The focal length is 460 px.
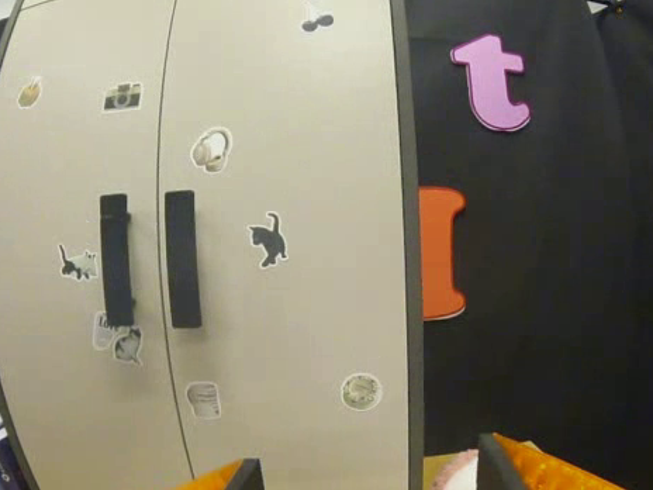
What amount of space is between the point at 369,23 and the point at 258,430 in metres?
0.547

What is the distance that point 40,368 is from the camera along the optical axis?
1.521ft

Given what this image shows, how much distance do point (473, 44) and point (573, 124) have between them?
33.9 cm

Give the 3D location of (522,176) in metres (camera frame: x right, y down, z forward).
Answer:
(0.460, -0.188, 0.983)

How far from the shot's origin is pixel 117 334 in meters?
0.472

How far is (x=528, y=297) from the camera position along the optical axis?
3.259 ft

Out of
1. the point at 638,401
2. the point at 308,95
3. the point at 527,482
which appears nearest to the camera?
the point at 527,482

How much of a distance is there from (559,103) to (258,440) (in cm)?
106.7

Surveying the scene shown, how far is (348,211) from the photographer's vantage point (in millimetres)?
465

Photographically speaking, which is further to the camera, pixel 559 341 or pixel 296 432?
pixel 559 341

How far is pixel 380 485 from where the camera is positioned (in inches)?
19.00

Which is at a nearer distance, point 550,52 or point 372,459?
point 372,459

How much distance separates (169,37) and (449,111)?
69.4 centimetres

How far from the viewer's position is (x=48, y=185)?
0.473 meters

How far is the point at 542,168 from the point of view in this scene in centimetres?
98.3

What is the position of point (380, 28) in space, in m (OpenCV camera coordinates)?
(0.058, -0.283, 0.462)

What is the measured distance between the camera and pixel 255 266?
0.466 metres

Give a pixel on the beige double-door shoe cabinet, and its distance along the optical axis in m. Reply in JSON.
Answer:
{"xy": [286, 172], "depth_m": 0.463}
